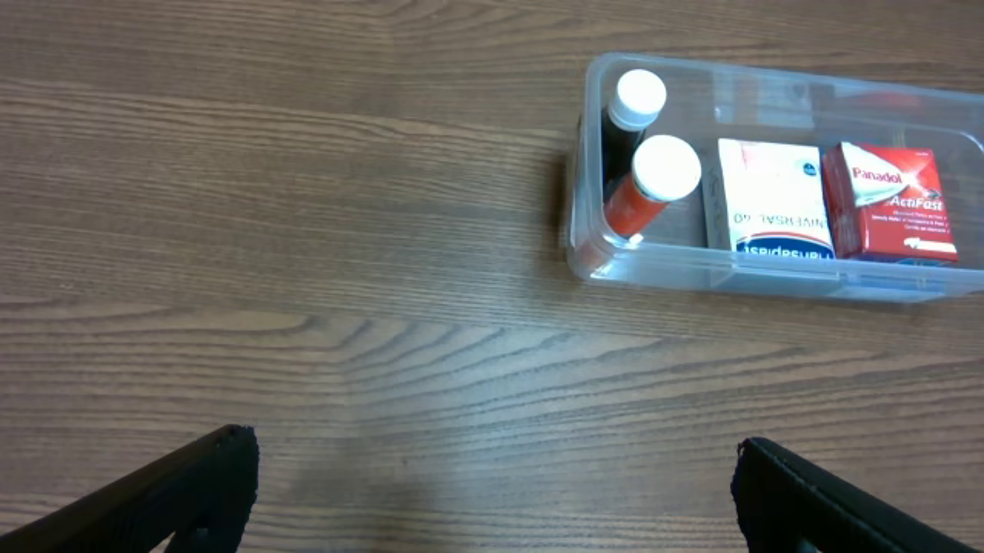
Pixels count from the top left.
Question for the scene: gripper goes 50 cm ahead in its facing direction — is the white cap located at (637,105) still beyond it?
Answer:
no
So how far away from us is the red pack in this picture? Answer in a sentence.
Answer:
The red pack sits about 34.1 cm away.
L/R offset to the white cap located at (637,105) from the tips? Tell me briefly.
Answer:
8.1 cm to the right, approximately.
Test item: indicate whether the red pack is located left or right of the gripper. Tell me briefly.
Answer:
Right for the red pack.
up or down, gripper frame, gripper line to the white cap located at (637,105), how far
Answer in a sentence.
Answer:
Moving 3.6 cm up aligns it.
